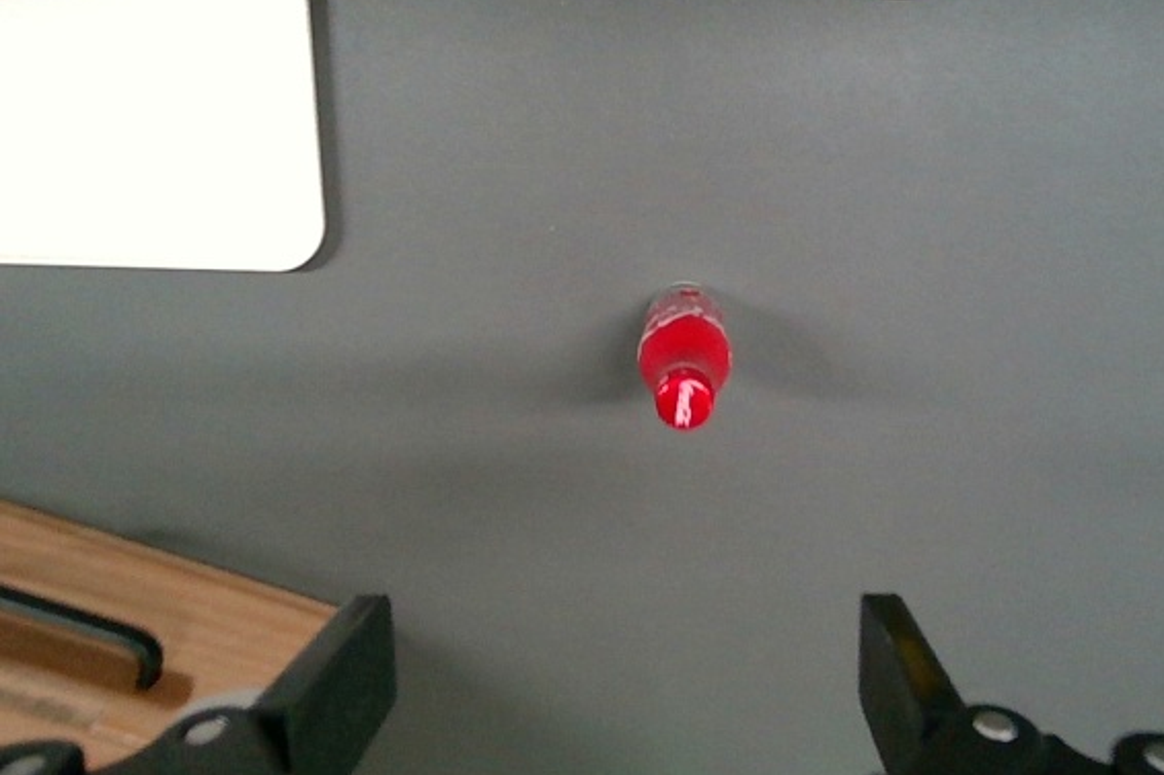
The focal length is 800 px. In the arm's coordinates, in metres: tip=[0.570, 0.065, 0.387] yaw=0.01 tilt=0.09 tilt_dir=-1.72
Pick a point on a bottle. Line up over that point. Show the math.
Bottle: pixel (683, 354)
Going straight down, the gripper lands at: (663, 289)
Offset right in the image ≈ 0.013 m
Offset up in the image ≈ -0.013 m
Image right, in the arm's axes = (cos(yaw), sin(yaw)) = (cos(0.01), sin(0.01)) = (1.000, 0.010)
Image up, in the arm's axes = (-sin(yaw), cos(yaw)) = (-0.010, 1.000)
Move = offset right * image right + offset up * image up = 0.013 * (1.000, 0.010) + (-0.013) * (-0.010, 1.000) = (0.013, -0.013) m
New position = tip + move = (0.570, 0.065) + (0.013, -0.013) = (0.583, 0.052) m
Distance to move = sqrt(0.013^2 + (-0.013)^2) = 0.018 m
Lined up to begin with (within 0.02 m)? 0.018 < 0.02, so yes
